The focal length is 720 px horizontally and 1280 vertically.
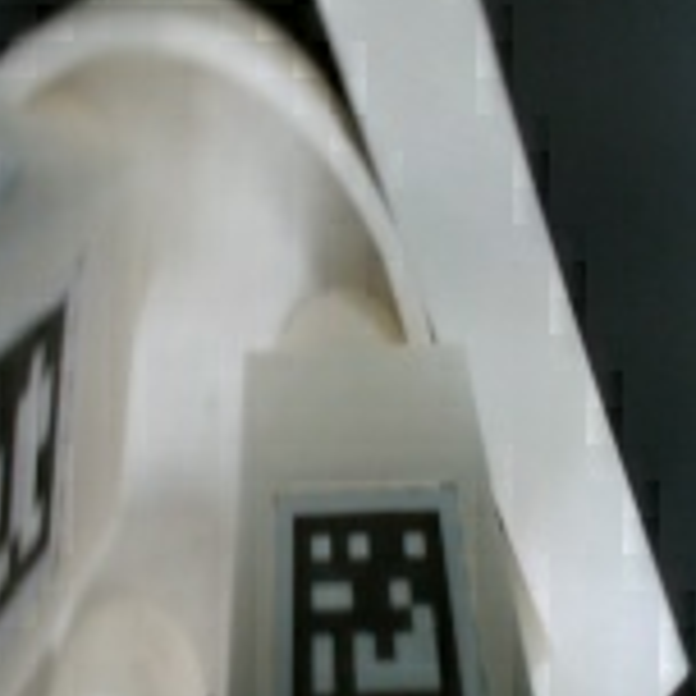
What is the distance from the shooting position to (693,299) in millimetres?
154

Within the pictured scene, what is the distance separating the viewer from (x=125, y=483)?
141 mm

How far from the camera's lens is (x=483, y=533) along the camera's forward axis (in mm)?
81

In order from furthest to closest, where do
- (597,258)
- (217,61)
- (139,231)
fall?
(597,258)
(139,231)
(217,61)

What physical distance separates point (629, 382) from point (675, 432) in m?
0.013

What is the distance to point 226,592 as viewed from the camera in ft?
0.479

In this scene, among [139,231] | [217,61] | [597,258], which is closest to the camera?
[217,61]

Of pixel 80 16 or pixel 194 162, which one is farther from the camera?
pixel 194 162

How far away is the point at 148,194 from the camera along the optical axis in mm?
128

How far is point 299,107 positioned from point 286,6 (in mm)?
30

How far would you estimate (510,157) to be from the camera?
0.114 metres

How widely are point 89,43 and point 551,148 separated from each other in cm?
8.7

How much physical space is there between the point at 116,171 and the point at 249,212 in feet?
0.084

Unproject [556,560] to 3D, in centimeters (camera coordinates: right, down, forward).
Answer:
(3.7, 2.2, 13.0)

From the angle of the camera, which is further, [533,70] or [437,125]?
[533,70]

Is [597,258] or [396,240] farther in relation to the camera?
[597,258]

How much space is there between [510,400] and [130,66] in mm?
70

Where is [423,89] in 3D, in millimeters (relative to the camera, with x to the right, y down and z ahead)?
(11, -22, 111)

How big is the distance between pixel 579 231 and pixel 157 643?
0.321ft

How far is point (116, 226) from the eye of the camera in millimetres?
112

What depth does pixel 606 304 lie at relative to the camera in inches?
6.00

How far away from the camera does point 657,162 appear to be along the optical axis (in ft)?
0.485

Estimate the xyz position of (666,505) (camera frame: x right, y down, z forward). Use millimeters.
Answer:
(71, 20, 162)
